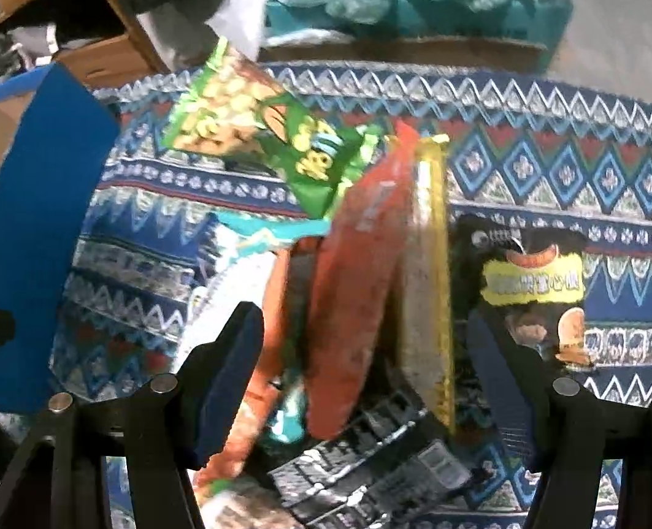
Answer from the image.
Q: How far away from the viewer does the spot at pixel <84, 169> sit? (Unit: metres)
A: 0.30 metres
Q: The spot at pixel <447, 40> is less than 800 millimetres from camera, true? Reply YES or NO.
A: YES
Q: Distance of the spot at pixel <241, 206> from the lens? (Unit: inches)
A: 11 inches
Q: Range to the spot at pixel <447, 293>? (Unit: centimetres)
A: 20 centimetres
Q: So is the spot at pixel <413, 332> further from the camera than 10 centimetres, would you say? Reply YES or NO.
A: YES
